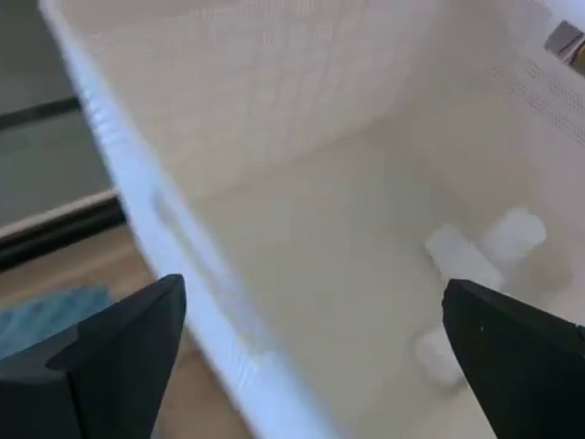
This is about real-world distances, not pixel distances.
**Question:** How far from pixel (568, 374) is pixel (579, 98)?
**Answer:** 36.2 centimeters

**Question:** Depth to pixel (100, 215), please.
**Answer:** 36.5 centimeters

**Question:** Compare the depth of pixel (222, 127) and pixel (568, 374). Which is farther?
**Answer:** pixel (222, 127)

